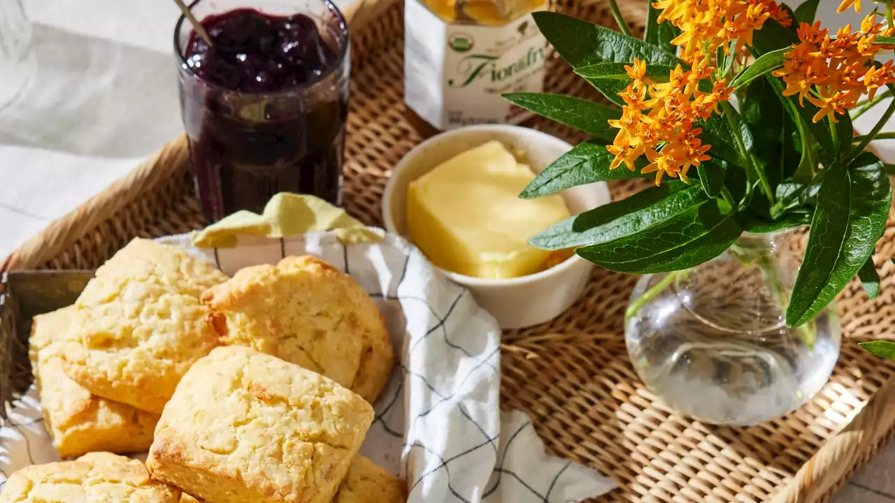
Input: Which one's further back, the white ceramic ramekin or the stack of biscuit at pixel (211, 385)?
Output: The white ceramic ramekin
Input: Out of the biscuit at pixel (306, 321) and the spot at pixel (56, 75), which is closer in?
Output: The biscuit at pixel (306, 321)
Input: Find the distance between the dark purple jam at pixel (263, 111) and the camera.
Output: 24.4 in
Input: How far is the spot at pixel (543, 296) from me, looking through this camera?
Output: 25.6 in
Input: Compute the depth of the clear glass vase in camera coordinates.
Output: 23.8 in
Input: How far from the camera would you say the pat of butter is?
Output: 26.0 in
